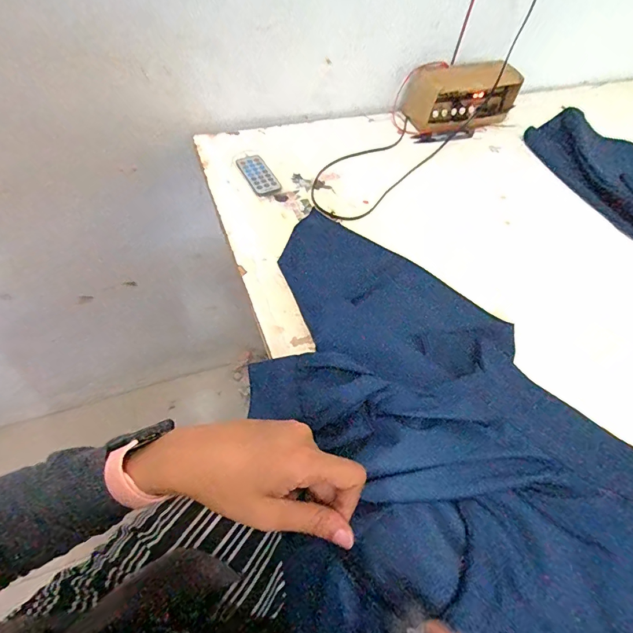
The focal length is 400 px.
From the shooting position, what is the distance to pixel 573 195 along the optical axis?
0.635 m

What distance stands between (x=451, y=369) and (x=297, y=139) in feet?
1.463

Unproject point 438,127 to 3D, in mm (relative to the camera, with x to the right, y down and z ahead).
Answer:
(209, -324, 684)

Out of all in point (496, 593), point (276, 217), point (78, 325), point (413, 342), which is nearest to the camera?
point (496, 593)

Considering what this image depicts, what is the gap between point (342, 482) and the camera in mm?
269

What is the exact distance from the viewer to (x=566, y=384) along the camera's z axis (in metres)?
0.433

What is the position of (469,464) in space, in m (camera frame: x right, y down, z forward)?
(0.129, 0.125, 0.338)

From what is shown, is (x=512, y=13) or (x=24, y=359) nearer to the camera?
(x=512, y=13)

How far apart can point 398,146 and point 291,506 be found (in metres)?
0.588

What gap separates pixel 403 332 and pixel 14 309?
80.2cm

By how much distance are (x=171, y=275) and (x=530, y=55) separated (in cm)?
104.6

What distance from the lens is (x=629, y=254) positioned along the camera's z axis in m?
0.564

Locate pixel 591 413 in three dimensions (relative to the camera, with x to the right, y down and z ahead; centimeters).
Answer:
(28.1, 10.0, 41.0)

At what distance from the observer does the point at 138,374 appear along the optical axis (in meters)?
1.088

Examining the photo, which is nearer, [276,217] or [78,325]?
[276,217]

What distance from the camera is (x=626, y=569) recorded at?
0.322 m

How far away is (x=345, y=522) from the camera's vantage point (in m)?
0.274

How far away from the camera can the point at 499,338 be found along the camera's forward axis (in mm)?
454

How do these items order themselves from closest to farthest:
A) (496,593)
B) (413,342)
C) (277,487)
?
(277,487), (496,593), (413,342)

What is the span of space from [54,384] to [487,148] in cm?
110.5

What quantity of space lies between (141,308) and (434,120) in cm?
71.9

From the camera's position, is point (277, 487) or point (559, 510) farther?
point (559, 510)

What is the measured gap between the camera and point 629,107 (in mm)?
803
